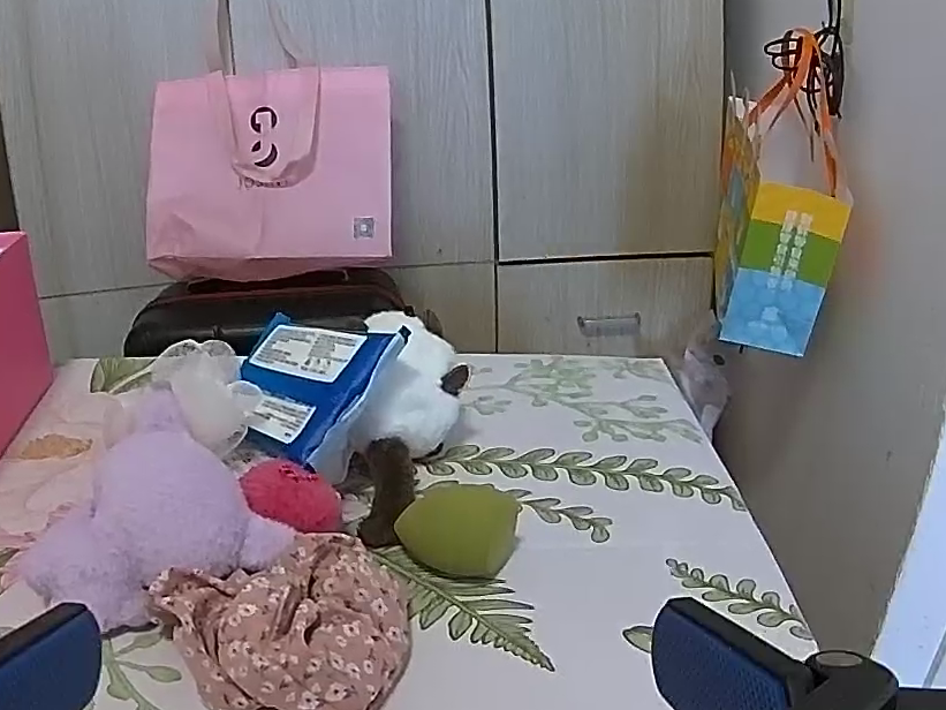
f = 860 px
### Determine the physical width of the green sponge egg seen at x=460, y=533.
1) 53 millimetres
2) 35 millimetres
1) 53 millimetres

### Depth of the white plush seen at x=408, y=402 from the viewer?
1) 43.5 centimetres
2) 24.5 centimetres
1) 43.5 centimetres

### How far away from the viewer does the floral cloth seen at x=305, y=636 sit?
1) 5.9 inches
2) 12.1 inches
2) 12.1 inches

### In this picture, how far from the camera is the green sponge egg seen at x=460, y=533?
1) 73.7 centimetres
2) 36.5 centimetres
2) 36.5 centimetres

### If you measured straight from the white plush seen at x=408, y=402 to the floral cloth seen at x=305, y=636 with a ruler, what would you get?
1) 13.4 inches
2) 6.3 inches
2) 6.3 inches

